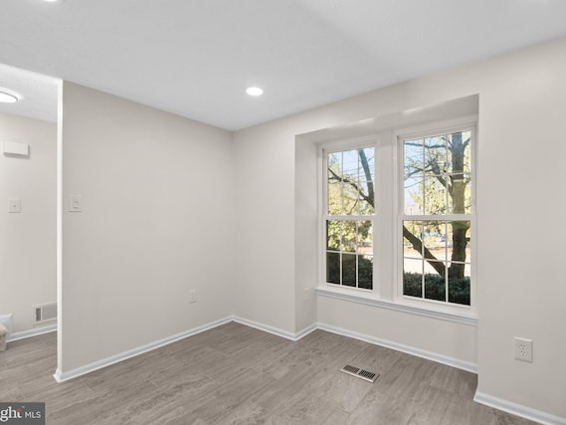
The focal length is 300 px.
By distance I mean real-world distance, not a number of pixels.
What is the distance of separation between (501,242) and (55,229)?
434 centimetres

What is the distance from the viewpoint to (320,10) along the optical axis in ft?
5.19

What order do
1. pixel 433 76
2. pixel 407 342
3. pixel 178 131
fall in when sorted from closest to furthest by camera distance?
pixel 433 76 → pixel 407 342 → pixel 178 131

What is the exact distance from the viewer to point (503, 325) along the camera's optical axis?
6.31ft

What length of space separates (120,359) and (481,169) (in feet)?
10.9

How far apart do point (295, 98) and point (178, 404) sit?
8.54 ft

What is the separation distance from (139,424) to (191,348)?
1053 millimetres

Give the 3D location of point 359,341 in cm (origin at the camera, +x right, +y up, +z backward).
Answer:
(77, -130, -297)

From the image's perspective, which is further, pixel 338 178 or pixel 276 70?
pixel 338 178

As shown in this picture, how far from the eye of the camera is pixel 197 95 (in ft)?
8.85

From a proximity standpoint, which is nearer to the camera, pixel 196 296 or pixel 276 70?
pixel 276 70

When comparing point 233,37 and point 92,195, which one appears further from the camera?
point 92,195

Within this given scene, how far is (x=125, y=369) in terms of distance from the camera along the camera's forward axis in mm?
2561

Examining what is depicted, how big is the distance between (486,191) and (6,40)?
10.6ft

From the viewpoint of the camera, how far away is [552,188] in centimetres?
176

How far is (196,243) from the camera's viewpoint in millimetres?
3389

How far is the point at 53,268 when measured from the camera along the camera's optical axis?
3466mm

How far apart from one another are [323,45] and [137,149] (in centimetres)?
196

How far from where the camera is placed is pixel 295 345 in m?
2.96

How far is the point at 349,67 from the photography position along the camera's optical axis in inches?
85.6

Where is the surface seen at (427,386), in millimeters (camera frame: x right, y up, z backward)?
(1076, -1294, -2180)

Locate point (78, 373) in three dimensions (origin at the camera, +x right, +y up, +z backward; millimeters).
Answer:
(-1635, -1289, -2459)

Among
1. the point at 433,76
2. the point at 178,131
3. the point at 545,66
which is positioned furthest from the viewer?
the point at 178,131
